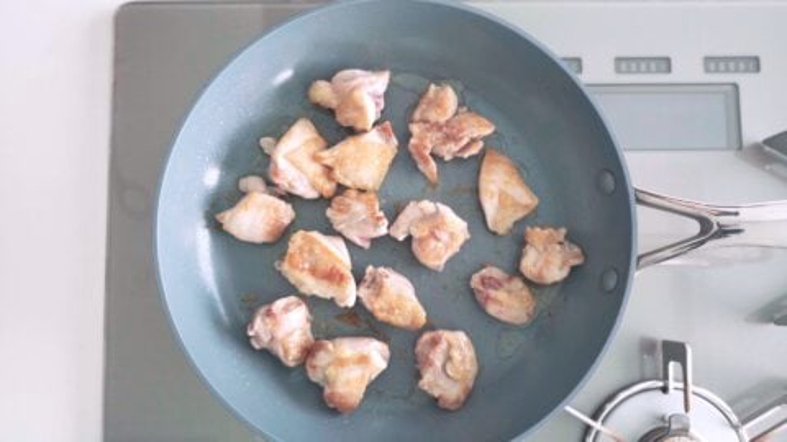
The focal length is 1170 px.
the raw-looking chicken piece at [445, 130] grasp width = 44 millimetres.
